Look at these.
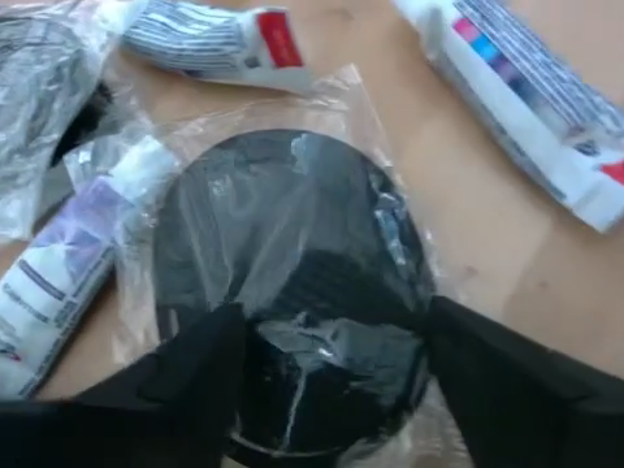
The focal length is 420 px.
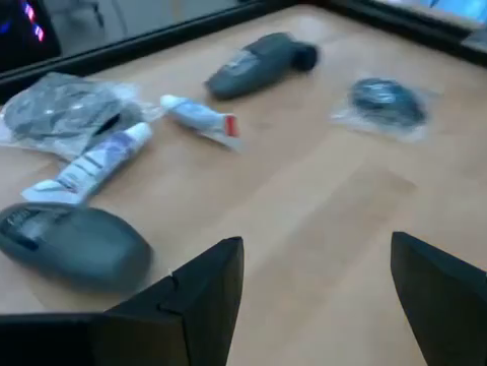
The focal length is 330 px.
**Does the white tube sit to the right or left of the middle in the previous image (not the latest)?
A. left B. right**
B

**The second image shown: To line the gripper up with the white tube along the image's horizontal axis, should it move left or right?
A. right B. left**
B

